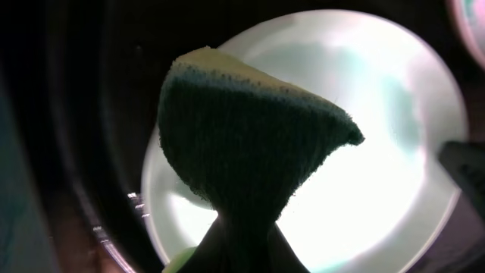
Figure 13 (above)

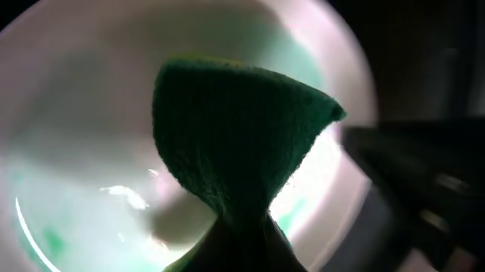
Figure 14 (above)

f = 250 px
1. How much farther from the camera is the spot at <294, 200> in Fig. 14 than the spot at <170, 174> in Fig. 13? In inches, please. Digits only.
1.1
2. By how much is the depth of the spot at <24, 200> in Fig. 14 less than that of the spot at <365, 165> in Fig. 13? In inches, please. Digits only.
2.3
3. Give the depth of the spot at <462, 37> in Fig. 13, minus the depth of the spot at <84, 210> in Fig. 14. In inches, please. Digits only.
1.1
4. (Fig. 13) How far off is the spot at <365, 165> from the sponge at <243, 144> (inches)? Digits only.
4.6
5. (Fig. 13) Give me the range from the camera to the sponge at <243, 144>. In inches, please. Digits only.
2.8
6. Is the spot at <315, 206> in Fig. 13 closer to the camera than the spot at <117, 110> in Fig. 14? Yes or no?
no
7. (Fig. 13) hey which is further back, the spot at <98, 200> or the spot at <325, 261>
spot at <325, 261>
